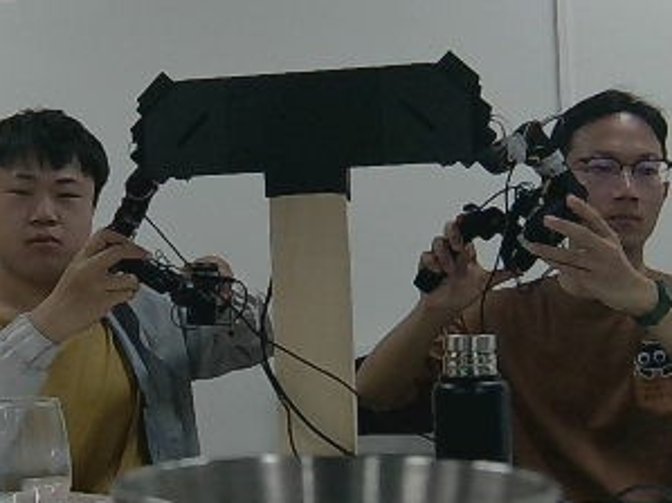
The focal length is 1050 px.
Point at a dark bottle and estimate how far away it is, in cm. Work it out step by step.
Pixel: (468, 398)
Edge pixels: (434, 398), (509, 398)
Size in pixels = 509 − 434 = 75 px
Real size ≈ 6.6 cm
Depth = focal length × real size ÷ size in pixels = 1050 × 6.6 ÷ 75 = 92.4 cm
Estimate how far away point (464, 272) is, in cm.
140.9
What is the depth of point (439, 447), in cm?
96.8
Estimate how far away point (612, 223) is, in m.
1.61
